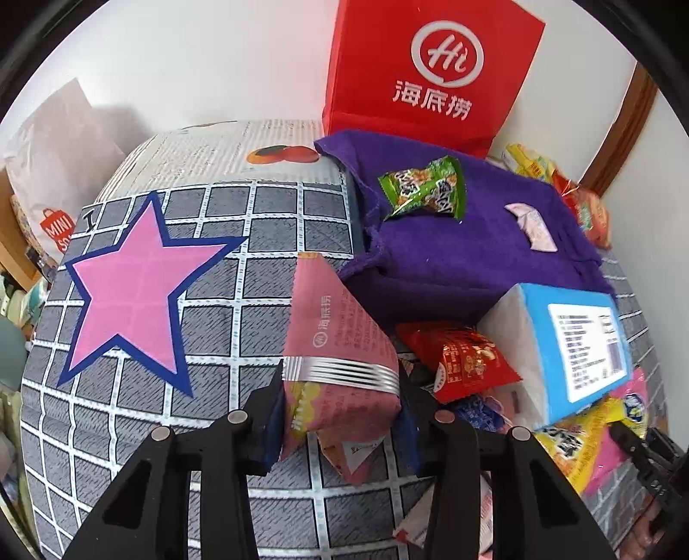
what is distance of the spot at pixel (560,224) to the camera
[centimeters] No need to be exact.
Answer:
Maybe 27 centimeters.
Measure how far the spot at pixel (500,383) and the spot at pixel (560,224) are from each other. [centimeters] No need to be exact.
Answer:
It comes to 31 centimeters.
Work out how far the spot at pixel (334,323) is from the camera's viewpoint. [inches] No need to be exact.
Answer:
Maybe 4 inches.
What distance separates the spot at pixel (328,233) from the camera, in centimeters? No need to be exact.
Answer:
The spot at pixel (328,233) sits about 20 centimeters away.
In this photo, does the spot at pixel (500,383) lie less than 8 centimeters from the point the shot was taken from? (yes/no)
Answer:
no
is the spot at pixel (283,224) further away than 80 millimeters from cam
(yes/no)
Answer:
yes
